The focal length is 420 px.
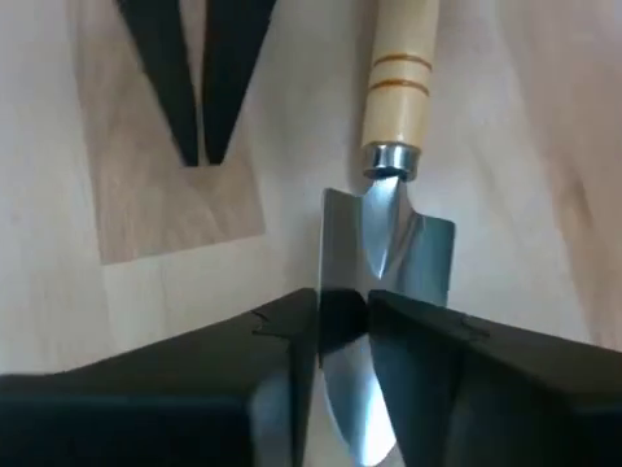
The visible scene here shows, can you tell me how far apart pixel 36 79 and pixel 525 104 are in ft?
0.47

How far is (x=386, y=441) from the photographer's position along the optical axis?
0.11 meters

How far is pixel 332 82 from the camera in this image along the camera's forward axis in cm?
12.6

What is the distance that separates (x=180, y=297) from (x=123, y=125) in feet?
0.17

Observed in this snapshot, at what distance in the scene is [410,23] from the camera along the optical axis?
4.53 inches

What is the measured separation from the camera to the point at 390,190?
0.11m

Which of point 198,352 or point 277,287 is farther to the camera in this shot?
point 277,287

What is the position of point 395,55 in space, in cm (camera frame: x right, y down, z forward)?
(2.3, -4.8, 11.4)

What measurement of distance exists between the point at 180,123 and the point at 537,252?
10.5 cm

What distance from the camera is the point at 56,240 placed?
11.2 centimetres

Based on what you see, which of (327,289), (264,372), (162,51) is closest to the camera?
(264,372)

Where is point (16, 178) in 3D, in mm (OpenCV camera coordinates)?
(-81, -15, 113)

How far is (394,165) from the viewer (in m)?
0.11

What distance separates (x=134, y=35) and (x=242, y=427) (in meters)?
0.08

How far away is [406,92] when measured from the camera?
0.367 ft

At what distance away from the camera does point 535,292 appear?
12.3 centimetres

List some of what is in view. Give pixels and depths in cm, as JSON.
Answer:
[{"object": "trowel", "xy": [388, 247], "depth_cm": 11.3}]
